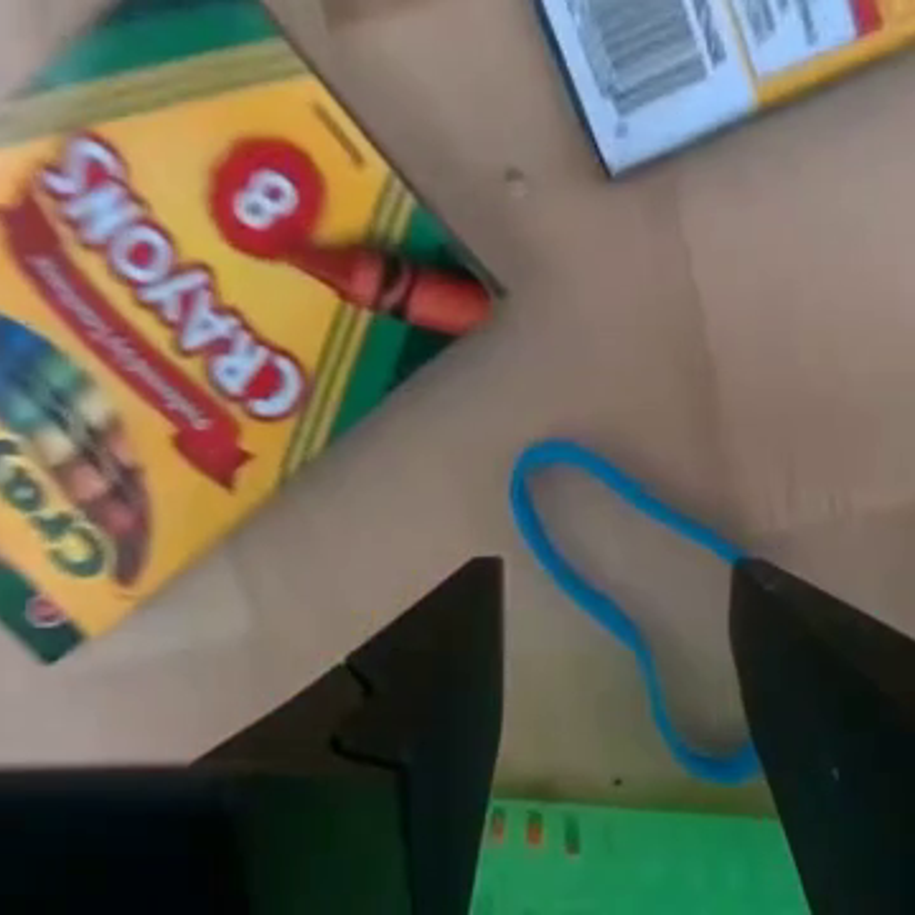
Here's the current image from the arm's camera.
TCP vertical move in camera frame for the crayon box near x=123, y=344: Up
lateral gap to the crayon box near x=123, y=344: 79 millimeters left
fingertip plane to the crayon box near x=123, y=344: 33 millimeters
